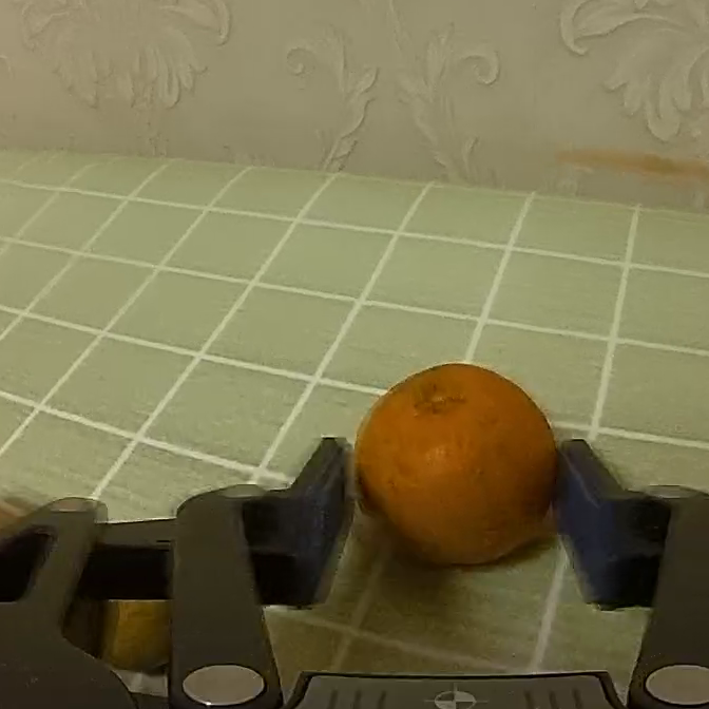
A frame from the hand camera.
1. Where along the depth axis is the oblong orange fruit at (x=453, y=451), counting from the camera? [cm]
about 13 centimetres
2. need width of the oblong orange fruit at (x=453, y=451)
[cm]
about 3 centimetres
